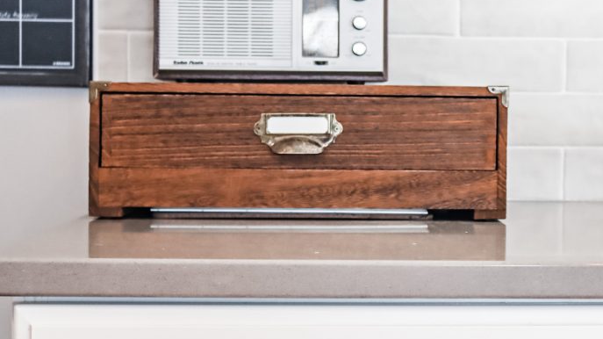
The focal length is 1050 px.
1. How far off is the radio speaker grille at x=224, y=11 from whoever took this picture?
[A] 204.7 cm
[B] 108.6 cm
[B]
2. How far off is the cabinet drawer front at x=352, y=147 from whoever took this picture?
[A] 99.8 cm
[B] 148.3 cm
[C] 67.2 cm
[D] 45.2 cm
[A]
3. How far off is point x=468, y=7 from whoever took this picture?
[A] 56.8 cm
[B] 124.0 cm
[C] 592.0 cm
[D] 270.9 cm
[B]
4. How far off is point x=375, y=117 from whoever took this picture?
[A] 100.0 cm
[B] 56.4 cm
[A]
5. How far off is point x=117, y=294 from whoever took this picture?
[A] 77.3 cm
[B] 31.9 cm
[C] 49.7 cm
[A]
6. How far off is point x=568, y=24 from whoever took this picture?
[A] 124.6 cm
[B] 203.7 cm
[A]
